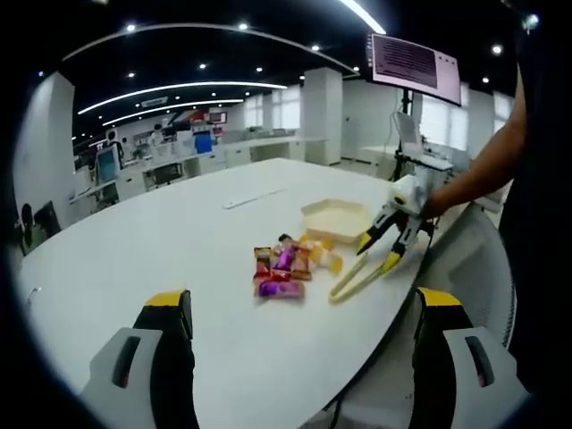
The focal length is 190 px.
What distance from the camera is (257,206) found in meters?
0.641

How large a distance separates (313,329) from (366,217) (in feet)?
1.210

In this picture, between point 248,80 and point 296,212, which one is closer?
point 296,212

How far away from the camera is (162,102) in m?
3.978

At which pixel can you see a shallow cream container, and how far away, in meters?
(336, 217), 0.549 meters

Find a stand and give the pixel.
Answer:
(399,159)

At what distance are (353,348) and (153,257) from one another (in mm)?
476

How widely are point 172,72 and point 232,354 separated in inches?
209.97

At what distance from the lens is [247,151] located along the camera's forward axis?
2.616 metres

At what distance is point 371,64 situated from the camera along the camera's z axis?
0.717 m

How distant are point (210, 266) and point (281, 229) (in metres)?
0.214

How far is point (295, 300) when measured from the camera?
291 mm

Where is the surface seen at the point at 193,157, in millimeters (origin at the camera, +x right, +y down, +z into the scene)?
(-1388, -698, 2098)

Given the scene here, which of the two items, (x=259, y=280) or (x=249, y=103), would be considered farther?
(x=249, y=103)

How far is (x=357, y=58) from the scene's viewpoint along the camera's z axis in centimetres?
313.0

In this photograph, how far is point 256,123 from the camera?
20.430 ft

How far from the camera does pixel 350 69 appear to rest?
354.6 centimetres

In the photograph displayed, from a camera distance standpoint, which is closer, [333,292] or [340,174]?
[333,292]

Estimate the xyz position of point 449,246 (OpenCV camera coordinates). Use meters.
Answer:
(0.344, 0.080, 0.333)
